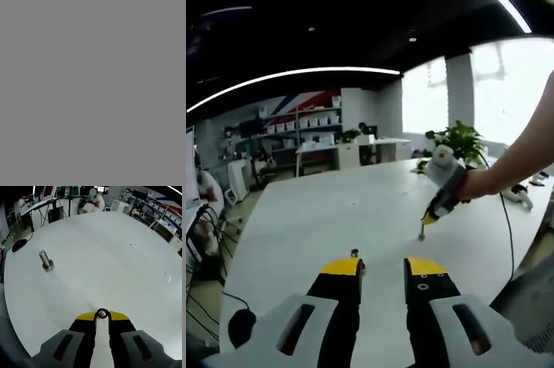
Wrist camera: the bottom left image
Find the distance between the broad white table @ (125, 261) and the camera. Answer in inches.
Estimated at 10.4 inches.
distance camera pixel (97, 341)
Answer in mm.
About 141 millimetres.
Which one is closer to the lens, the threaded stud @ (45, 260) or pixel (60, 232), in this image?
The threaded stud @ (45, 260), I think.
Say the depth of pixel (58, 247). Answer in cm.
The depth is 27.9 centimetres.
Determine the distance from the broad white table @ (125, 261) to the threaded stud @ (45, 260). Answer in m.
It comes to 0.258 metres.
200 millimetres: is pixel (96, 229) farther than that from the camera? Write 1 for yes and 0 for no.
1
